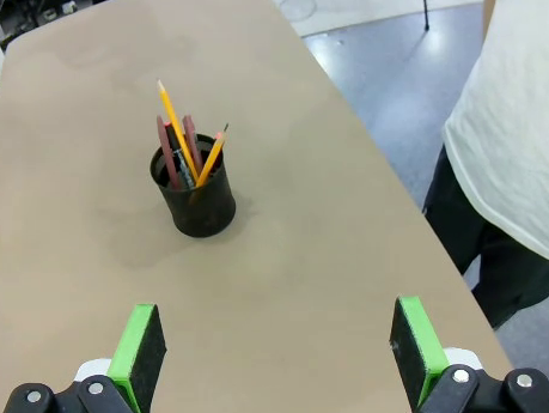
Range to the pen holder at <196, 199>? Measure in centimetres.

Approximately 46.3 cm.

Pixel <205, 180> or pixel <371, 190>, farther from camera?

Pixel <371, 190>.

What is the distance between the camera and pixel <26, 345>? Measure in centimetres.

Approximately 45.6 cm.

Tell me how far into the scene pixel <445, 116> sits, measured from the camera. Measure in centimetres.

Approximately 189.7 cm.

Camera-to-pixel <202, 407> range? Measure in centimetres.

Approximately 41.4 cm.

